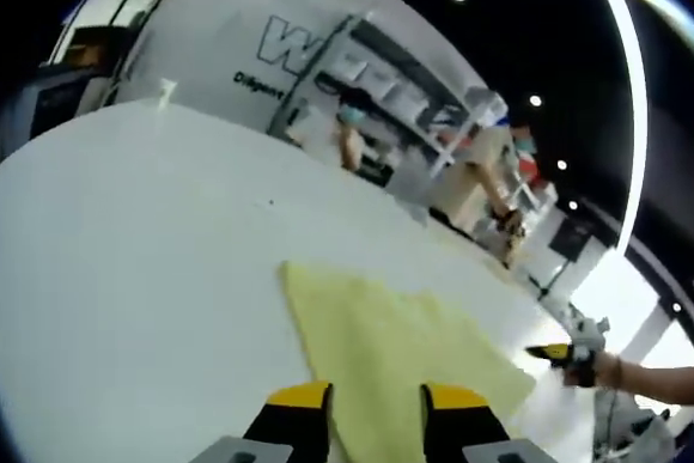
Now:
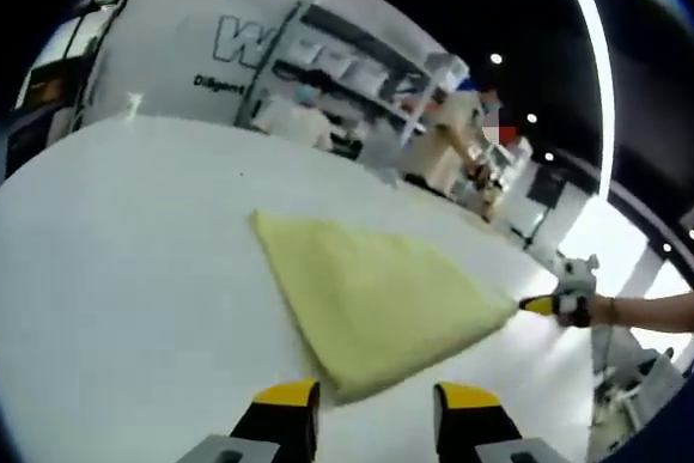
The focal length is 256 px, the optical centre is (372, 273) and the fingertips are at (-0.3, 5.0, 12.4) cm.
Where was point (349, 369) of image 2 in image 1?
[369, 456]
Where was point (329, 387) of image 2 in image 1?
out of view
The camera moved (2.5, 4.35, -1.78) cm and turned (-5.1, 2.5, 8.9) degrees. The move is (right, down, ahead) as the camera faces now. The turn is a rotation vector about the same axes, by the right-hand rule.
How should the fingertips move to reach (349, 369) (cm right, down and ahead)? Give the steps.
Same point in image 1: (369, 456)
Lens distortion: too large to triangulate
Estimated depth ≈ 16.2 cm
Right of the camera ≈ -1.5 cm
Down from the camera ≈ 6.4 cm
Offset = (right, down, depth) − fingertips = (-1.5, 6.4, 16.2) − (-0.3, 5.0, 12.4) = (-1.2, 1.4, 3.8) cm
Between the fingers? no
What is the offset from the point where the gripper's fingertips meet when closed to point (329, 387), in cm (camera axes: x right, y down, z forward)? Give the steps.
Same point in image 1: out of view, so can't triangulate
Estimated depth ≈ 14.6 cm
Right of the camera ≈ -2.6 cm
Down from the camera ≈ 7.0 cm
Offset = (right, down, depth) − fingertips = (-2.6, 7.0, 14.6) − (-0.3, 5.0, 12.4) = (-2.3, 2.0, 2.2) cm
Between the fingers? no
